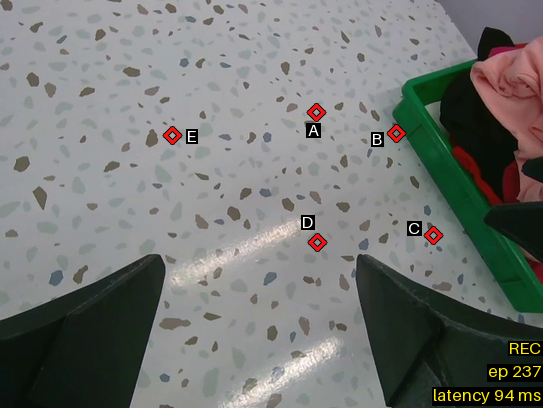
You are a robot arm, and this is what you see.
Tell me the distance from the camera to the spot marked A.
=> Roughly 49 centimeters.
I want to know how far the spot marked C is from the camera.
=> Roughly 47 centimeters.
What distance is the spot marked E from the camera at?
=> Roughly 42 centimeters.
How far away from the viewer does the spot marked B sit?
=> Roughly 51 centimeters.
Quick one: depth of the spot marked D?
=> Roughly 42 centimeters.
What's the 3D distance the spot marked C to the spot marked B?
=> Roughly 16 centimeters.
